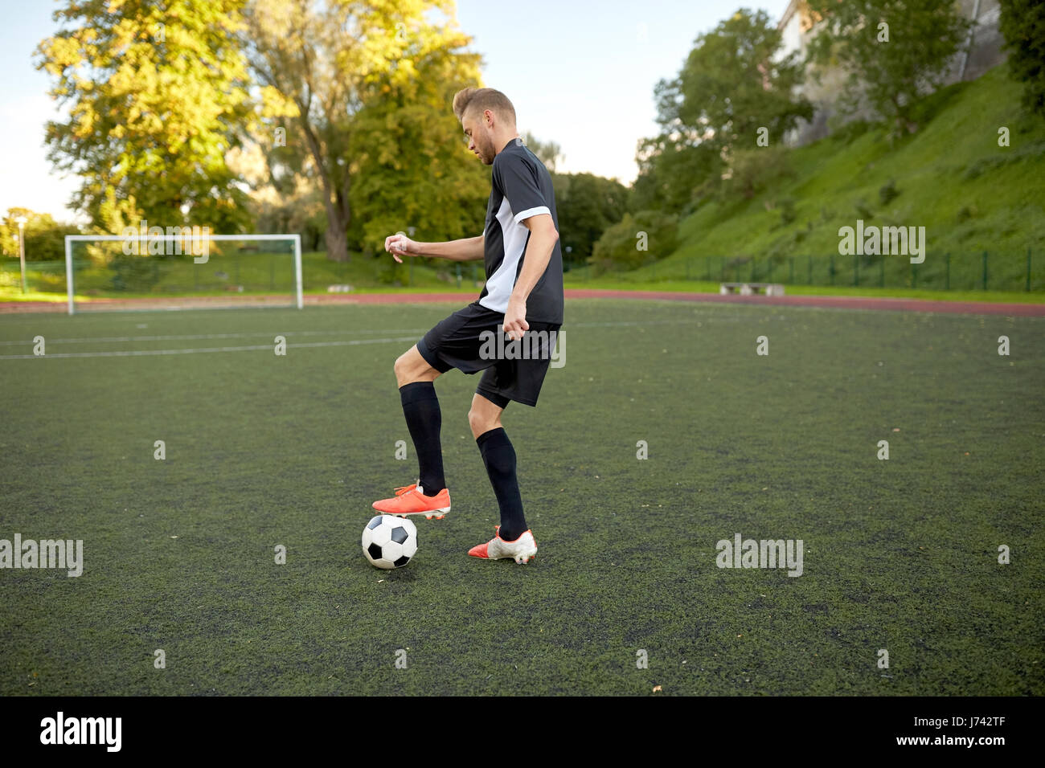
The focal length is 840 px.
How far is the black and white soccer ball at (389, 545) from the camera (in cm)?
366.0
